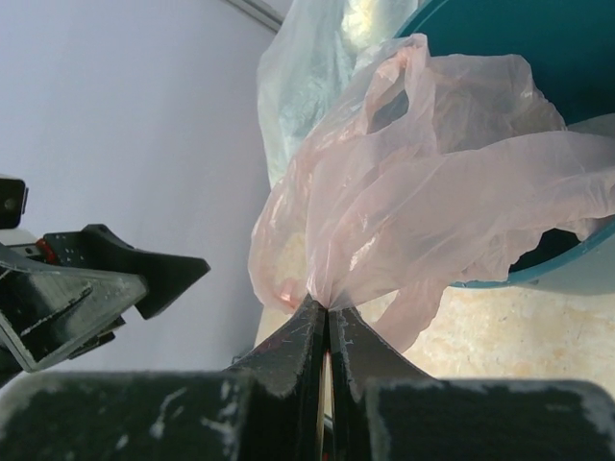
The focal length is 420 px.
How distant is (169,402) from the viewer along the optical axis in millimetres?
33

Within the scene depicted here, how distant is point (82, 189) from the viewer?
728mm

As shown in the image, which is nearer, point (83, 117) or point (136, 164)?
point (83, 117)

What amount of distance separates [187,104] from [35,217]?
1.079 ft

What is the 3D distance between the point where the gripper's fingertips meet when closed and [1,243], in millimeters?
288

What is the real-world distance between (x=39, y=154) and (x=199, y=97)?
11.56 inches

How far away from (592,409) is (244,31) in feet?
3.161

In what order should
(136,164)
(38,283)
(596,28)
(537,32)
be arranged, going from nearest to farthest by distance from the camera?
(38,283)
(596,28)
(537,32)
(136,164)

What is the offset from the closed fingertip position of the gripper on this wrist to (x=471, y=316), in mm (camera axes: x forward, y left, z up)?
(382, -209, -92)

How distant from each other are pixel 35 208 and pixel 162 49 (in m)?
0.355

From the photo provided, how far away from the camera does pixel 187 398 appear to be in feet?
0.108

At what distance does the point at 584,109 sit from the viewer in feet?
1.311

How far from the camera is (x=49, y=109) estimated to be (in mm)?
689

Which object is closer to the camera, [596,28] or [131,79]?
[596,28]

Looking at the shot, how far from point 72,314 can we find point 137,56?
625mm

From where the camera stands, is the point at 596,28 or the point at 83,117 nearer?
the point at 596,28

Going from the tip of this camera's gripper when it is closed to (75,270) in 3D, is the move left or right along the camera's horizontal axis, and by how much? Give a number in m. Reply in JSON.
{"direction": "left", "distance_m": 0.155}

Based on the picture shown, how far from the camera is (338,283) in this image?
132 millimetres

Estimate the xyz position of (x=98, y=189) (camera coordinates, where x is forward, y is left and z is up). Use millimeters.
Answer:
(742, 358, 70)

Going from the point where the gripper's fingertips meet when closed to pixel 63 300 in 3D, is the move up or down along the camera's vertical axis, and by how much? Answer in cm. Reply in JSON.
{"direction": "down", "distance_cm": 2.3}

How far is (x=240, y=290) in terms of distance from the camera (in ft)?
3.060

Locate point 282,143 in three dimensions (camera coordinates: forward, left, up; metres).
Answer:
(0.572, 0.032, 0.118)

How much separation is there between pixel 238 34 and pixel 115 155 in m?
0.356

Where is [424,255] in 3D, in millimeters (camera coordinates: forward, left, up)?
(146, -42, -9)

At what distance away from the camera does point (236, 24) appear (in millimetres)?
866

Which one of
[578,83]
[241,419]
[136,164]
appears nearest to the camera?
[241,419]

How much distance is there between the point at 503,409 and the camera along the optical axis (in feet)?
0.100
